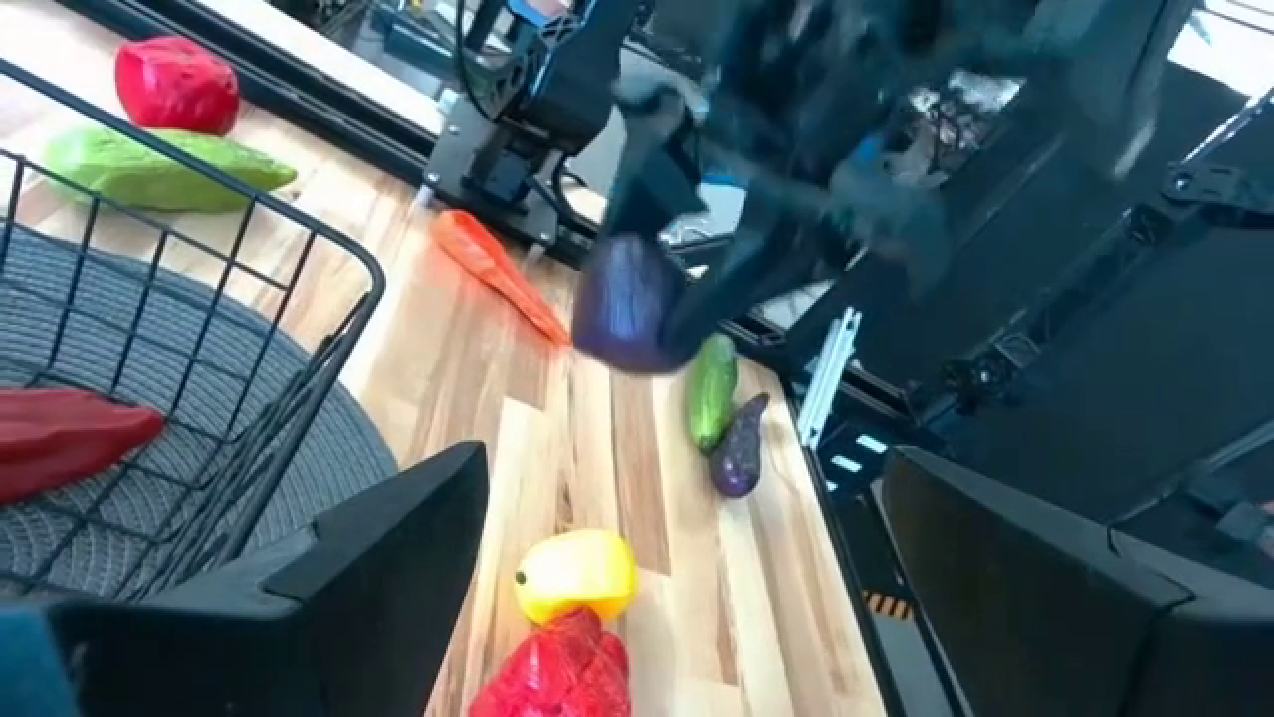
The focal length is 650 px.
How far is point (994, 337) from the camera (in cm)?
77.2
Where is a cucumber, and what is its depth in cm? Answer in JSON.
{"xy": [108, 162], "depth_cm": 34.3}
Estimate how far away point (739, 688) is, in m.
0.395
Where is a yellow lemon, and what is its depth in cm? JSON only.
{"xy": [578, 570], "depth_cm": 33.0}
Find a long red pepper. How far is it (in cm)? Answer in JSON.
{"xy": [68, 431], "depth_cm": 24.5}
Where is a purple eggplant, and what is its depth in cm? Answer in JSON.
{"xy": [737, 455], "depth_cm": 50.6}
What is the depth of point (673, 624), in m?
0.399
